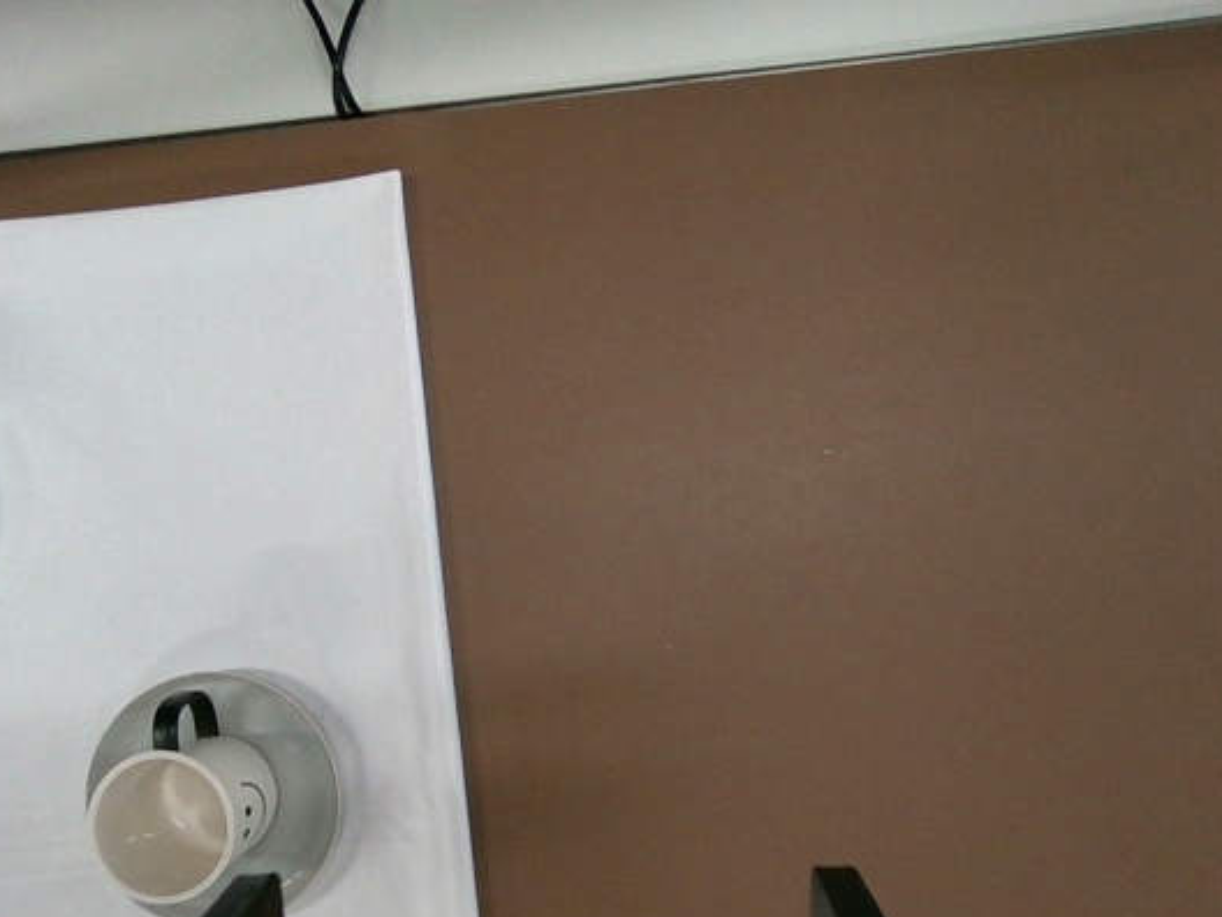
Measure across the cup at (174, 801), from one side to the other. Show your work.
Actual span ≈ 9.4 cm
Edge pixels: (131, 758), (234, 861)
Apparent span = √((234 - 131)² + (861 - 758)²) = 146 px
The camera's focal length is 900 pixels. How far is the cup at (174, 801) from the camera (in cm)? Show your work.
Distance from the camera = focal length · actual span / apparent span = 900 · 9.4 / 146 = 57.9 cm
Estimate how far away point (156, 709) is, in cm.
59.5
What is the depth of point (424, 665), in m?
0.648
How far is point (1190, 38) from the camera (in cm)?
63.2
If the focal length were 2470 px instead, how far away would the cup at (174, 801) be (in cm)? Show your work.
Distance from the camera = focal length · actual span / apparent span = 2470 · 9.4 / 146 = 159.0 cm
